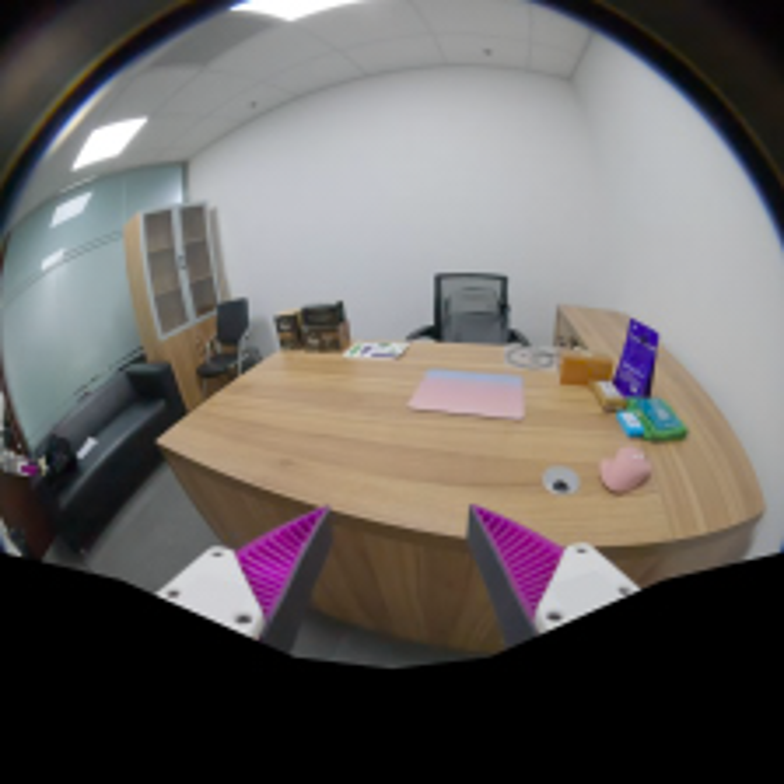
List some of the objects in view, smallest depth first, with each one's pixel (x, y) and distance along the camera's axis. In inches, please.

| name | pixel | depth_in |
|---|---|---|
| pink computer mouse | [628, 470] | 15.0 |
| purple package | [635, 372] | 23.0 |
| orange box | [575, 369] | 26.9 |
| pink desk mat | [470, 393] | 28.4 |
| white cable | [519, 355] | 35.4 |
| colorful paper sheet | [379, 351] | 40.5 |
| brown cardboard box | [320, 341] | 42.0 |
| brown cardboard box | [288, 327] | 43.0 |
| black chair | [467, 306] | 60.3 |
| wooden glass-door cabinet | [169, 253] | 71.5 |
| black chair | [232, 320] | 91.1 |

